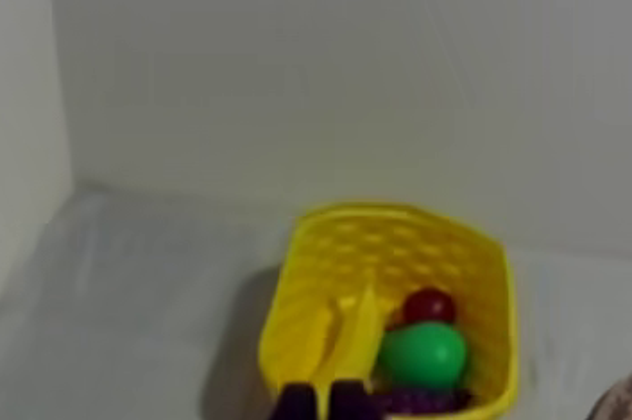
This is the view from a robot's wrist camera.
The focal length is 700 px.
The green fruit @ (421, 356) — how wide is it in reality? 0.076 meters
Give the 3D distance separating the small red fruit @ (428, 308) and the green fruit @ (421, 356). 0.070 meters
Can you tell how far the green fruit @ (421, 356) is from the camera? 0.573 meters
